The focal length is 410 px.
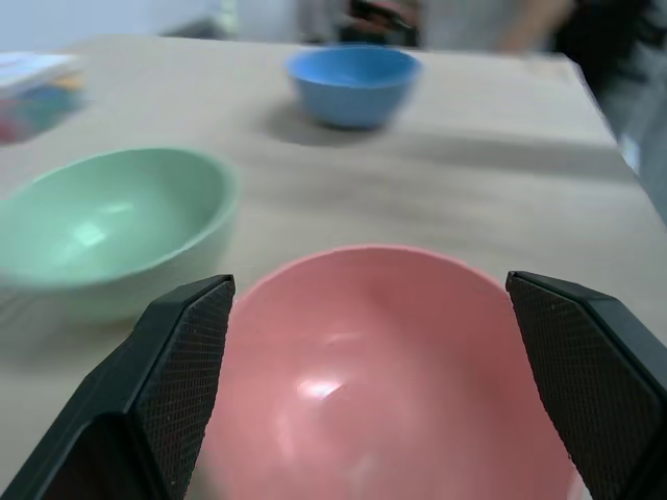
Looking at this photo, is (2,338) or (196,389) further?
(2,338)

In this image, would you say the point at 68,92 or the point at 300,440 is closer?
the point at 300,440

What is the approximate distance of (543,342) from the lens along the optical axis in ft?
0.28

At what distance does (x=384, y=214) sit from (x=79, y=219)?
0.22 m

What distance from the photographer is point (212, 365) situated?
0.279ft

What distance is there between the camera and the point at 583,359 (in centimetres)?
7.2

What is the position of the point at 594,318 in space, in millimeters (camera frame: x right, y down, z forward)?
(45, 11, 70)

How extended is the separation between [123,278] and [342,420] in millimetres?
126

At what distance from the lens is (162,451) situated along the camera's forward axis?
0.203ft

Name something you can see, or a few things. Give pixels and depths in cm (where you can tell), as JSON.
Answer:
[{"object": "green bowl", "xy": [104, 224]}, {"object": "pink bowl", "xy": [385, 366], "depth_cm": 20.4}]

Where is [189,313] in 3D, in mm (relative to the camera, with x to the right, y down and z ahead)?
(-26, 11, 74)

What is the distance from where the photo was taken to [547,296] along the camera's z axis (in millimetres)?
86

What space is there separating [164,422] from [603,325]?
0.07 m

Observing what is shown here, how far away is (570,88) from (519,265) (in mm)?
371

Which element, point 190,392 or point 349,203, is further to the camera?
point 349,203

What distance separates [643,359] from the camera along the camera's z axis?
6.1 centimetres

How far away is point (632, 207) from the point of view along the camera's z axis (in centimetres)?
31.3

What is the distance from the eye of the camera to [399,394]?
0.640ft
